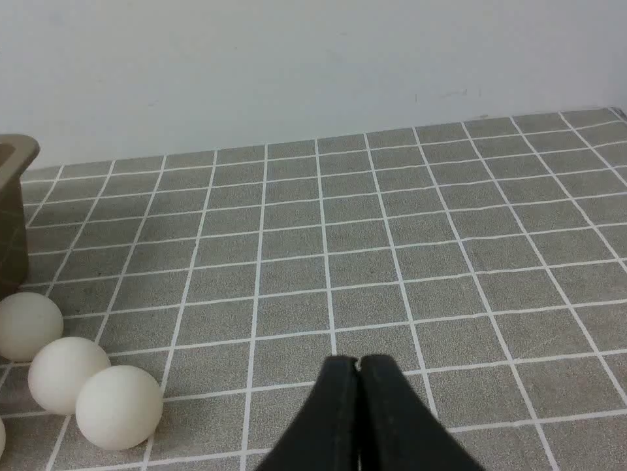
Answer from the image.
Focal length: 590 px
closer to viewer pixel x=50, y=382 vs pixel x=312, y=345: pixel x=50, y=382
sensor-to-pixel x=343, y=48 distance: 20.7 in
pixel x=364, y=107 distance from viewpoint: 22.1 in
